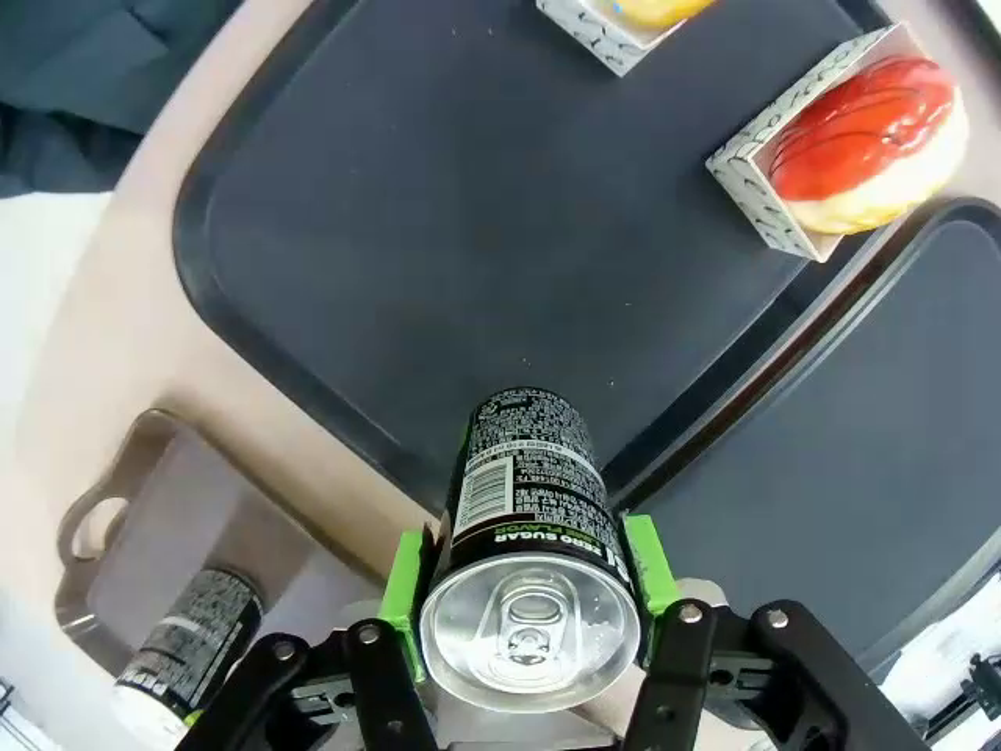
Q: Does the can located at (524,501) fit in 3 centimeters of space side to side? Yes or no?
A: No.
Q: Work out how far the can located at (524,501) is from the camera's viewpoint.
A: 5.3 inches.
